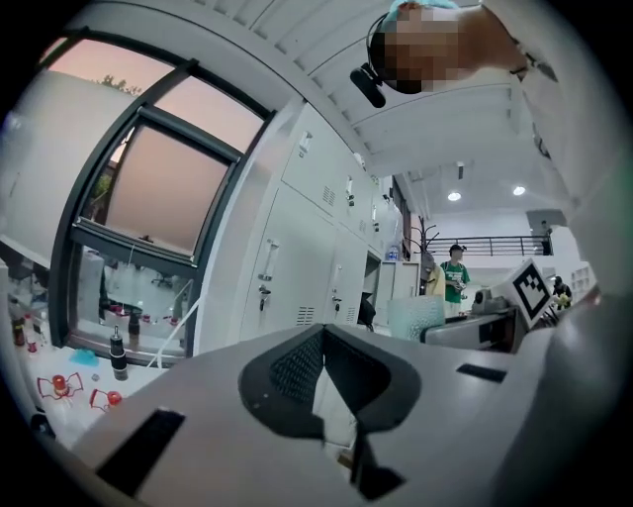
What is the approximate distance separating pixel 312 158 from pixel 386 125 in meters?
1.565

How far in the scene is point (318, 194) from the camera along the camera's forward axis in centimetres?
51.7

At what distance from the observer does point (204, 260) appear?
0.773 m

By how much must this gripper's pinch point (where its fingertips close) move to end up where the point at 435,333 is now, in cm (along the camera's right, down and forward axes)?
(11.7, 3.4, 1.3)

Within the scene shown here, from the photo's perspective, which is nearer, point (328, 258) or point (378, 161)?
point (328, 258)

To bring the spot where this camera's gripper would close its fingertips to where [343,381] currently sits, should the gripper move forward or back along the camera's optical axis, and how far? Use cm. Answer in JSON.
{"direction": "back", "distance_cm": 3.1}

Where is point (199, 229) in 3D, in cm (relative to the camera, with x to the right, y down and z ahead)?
(-78.7, -15.0, 82.9)

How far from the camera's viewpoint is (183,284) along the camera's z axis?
764 mm

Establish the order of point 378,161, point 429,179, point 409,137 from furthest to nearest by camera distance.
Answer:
1. point 429,179
2. point 378,161
3. point 409,137

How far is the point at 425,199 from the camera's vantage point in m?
5.200

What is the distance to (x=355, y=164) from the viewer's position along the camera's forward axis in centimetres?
72.7

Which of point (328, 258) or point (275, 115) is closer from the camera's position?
point (328, 258)

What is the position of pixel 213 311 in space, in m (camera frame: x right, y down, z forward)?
(-0.350, 0.199, 0.418)

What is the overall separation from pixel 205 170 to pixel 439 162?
2203mm

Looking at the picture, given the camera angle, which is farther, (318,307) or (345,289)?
(345,289)

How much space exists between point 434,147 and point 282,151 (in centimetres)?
187.4

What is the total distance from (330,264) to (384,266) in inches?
21.99

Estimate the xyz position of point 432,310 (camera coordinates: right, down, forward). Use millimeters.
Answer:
(138, 71, 147)

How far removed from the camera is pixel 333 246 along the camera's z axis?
571 millimetres

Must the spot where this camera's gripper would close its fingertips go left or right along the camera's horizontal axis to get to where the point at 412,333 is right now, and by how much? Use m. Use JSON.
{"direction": "right", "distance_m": 0.106}

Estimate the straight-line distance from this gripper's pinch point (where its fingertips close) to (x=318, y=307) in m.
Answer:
0.424

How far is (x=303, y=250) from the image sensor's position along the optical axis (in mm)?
460

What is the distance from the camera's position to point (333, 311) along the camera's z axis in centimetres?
56.7

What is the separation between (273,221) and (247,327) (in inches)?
11.01

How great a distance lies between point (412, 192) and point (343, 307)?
19.900 ft

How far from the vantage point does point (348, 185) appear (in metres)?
0.664

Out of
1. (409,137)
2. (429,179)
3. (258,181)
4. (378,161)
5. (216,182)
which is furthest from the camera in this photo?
(429,179)
